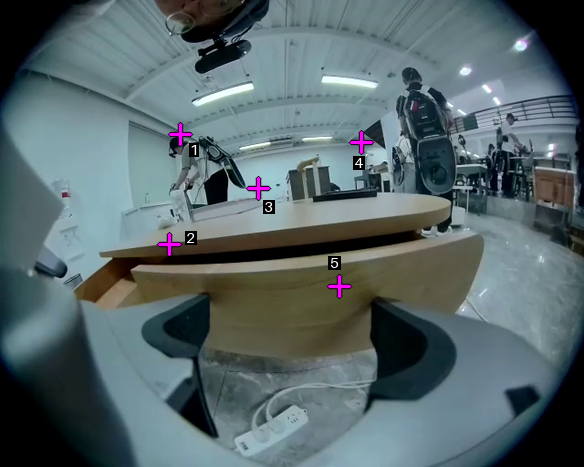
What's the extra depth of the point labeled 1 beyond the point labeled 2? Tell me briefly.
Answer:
Estimated 255 centimetres.
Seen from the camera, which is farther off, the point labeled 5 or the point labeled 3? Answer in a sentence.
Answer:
It would be the point labeled 3.
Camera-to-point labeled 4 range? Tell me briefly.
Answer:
Roughly 512 centimetres.
